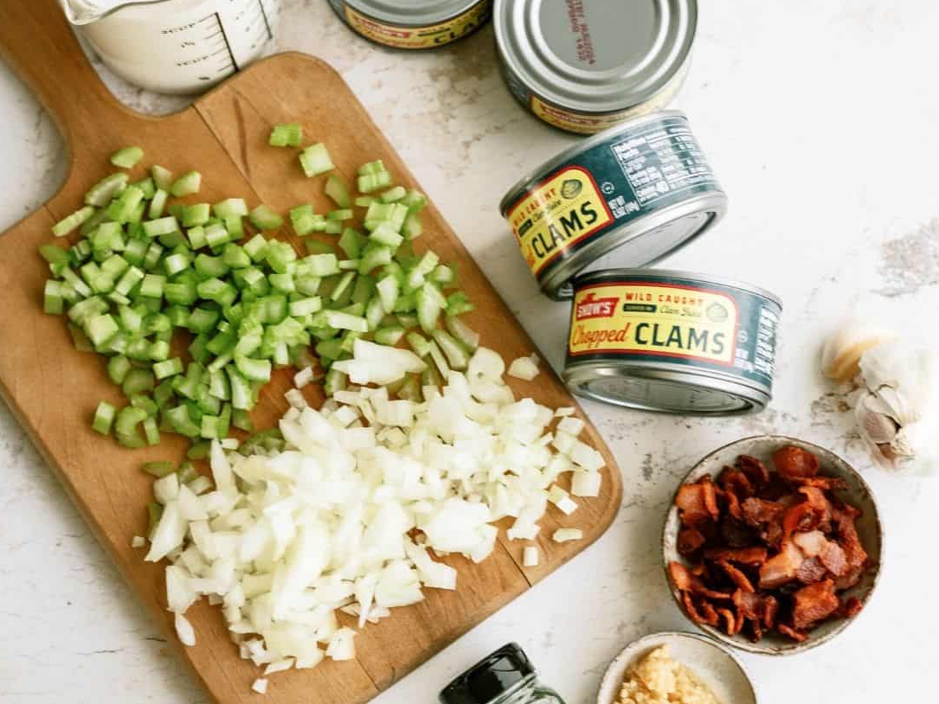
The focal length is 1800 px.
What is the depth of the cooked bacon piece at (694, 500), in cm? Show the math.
Edges: (697, 479), (697, 524)
True span ≈ 1.8 cm
Span in pixels = 524 - 479 = 45 px
Depth = focal length × true span / span in pixels = 1800 × 1.8 / 45 = 72.0 cm
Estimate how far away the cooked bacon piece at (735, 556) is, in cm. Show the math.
Edges: (703, 555), (765, 559)
True span ≈ 2.5 cm
Span in pixels = √((765 - 703)² + (559 - 555)²) = 62 px
Depth = focal length × true span / span in pixels = 1800 × 2.5 / 62 = 72.6 cm
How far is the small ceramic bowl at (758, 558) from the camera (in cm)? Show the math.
Edges: (662, 545), (882, 545)
True span ≈ 8.8 cm
Span in pixels = 882 - 662 = 220 px
Depth = focal length × true span / span in pixels = 1800 × 8.8 / 220 = 72.0 cm
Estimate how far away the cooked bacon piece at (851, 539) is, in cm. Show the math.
Edges: (842, 505), (857, 569)
True span ≈ 2.6 cm
Span in pixels = √((857 - 842)² + (569 - 505)²) = 66 px
Depth = focal length × true span / span in pixels = 1800 × 2.6 / 66 = 70.9 cm
